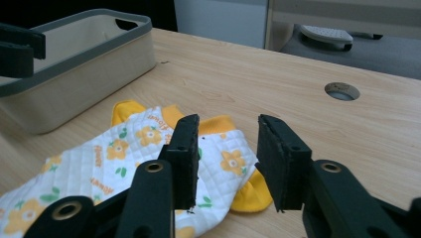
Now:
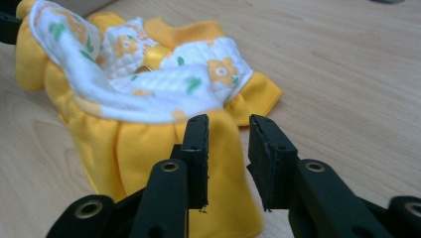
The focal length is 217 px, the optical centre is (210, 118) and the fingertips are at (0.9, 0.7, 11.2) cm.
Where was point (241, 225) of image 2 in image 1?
out of view
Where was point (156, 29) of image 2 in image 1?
[173, 117]
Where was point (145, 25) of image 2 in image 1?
[163, 113]
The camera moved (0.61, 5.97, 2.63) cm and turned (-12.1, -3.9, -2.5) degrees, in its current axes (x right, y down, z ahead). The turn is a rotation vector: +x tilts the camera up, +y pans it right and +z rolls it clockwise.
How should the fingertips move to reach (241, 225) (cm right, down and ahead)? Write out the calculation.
In image 1: out of view, so can't triangulate
Estimated depth ≈ 9.9 cm
Right of the camera = (x - centre x) * depth / focal length = (241 - 210) * 9.9 / 217 = 1.4 cm
Down from the camera = (y - centre y) * depth / focal length = (225 - 118) * 9.9 / 217 = 4.9 cm
From the fingertips = (right, down, depth) - fingertips = (1.4, 4.9, 9.9) - (0.9, 0.7, 11.2) = (0.5, 4.2, -1.3) cm
Between the fingers? no
